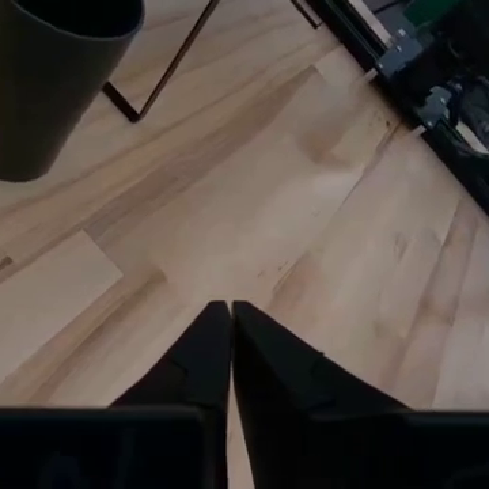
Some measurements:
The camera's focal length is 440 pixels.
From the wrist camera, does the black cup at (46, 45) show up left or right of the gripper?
left
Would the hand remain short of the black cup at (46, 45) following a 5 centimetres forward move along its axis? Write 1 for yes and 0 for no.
1
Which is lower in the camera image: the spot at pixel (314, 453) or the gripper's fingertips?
the spot at pixel (314, 453)
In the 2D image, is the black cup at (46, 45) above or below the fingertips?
above
